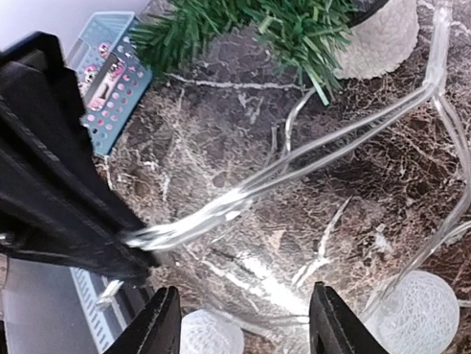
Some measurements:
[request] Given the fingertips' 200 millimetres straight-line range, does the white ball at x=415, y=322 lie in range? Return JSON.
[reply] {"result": true}
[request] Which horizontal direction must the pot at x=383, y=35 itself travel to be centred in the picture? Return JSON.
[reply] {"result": "left"}
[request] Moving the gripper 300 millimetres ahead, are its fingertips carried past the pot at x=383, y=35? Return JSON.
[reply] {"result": true}
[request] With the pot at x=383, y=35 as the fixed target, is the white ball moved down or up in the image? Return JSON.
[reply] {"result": "up"}
